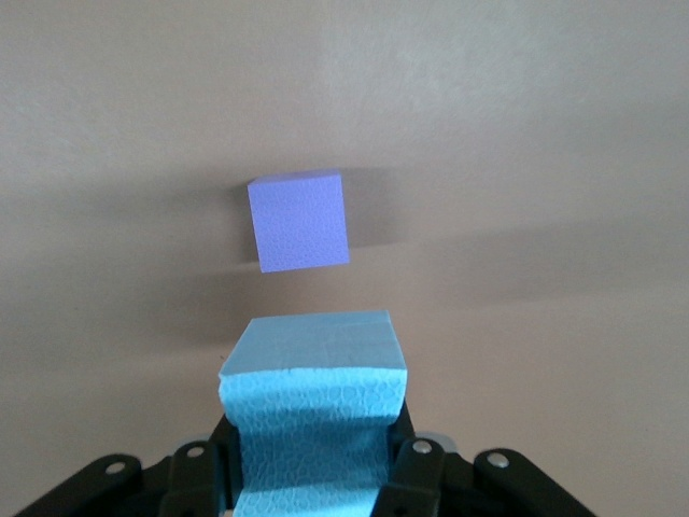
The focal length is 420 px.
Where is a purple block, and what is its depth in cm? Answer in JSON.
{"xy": [299, 221], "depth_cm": 26.7}
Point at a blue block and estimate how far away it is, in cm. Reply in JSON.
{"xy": [313, 415], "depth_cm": 14.0}
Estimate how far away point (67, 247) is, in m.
0.33
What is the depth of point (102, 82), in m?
0.29
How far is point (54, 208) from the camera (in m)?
0.32
